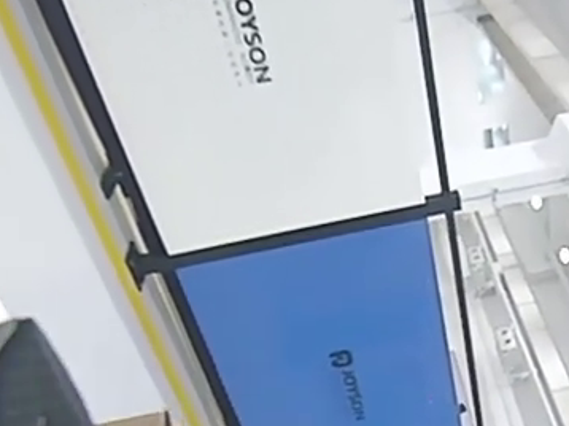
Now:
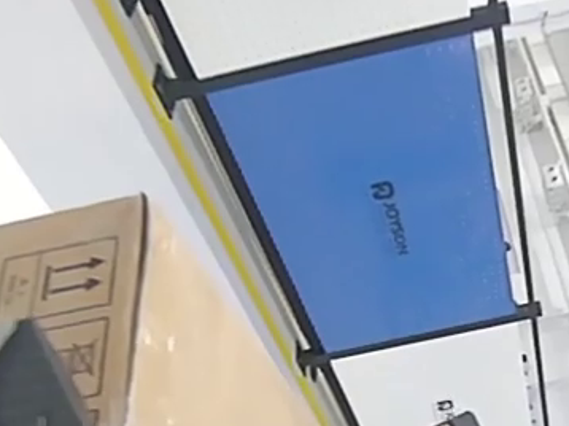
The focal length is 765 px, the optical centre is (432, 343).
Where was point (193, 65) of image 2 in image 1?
[164, 243]
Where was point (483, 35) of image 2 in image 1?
[436, 217]
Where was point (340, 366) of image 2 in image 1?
out of view
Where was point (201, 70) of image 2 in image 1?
[171, 247]
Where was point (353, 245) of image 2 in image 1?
[313, 409]
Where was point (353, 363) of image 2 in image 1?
out of view
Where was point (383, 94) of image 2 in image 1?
[344, 270]
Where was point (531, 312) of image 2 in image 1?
out of view
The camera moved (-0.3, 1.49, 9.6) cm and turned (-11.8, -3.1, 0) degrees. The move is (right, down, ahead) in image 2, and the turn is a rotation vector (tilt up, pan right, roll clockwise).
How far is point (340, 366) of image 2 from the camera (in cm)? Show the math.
In image 1: out of view, so can't triangulate
Depth by eye ≈ 375.1 cm
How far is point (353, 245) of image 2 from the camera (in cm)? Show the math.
In image 1: (313, 409)
Lens distortion: small
Without the rotation = (313, 409) rotated by (11.8, 3.1, 0) degrees = (355, 251)
Parallax in y = 251 − 245 = 6 px, too small to triangulate
Depth by eye ≈ 315.3 cm
